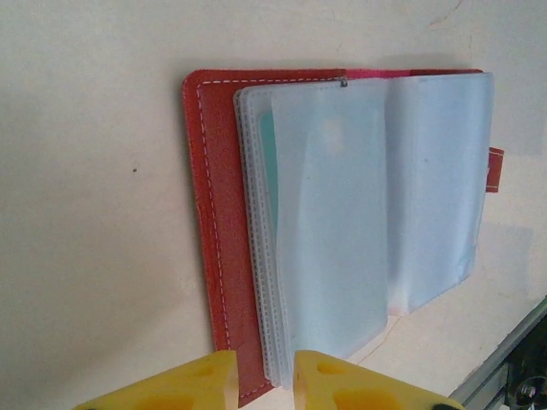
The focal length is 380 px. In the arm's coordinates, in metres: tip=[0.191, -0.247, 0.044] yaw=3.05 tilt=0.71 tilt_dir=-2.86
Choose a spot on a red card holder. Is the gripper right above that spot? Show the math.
Red card holder: at (208, 90)
Where the gripper would land: (212, 331)
Gap right in the picture ≈ 0.001 m
Gap up in the picture ≈ 0.069 m
Picture right, in the arm's axes = (cos(yaw), sin(yaw)) = (cos(3.05), sin(3.05)) = (-0.996, 0.091)
Picture up, in the arm's axes = (-sin(yaw), cos(yaw)) = (-0.091, -0.996)
Move = gap right × picture right + gap up × picture up = 0.001 × (-0.996, 0.091) + 0.069 × (-0.091, -0.996) = (-0.007, -0.069) m
Target = tip + move = (0.191, -0.247) + (-0.007, -0.069) = (0.184, -0.316) m
Distance to move = √((-0.007)² + (-0.069)²) = 0.069 m
Lined up (within 0.02 m)? 0.069 ≥ 0.02, so no
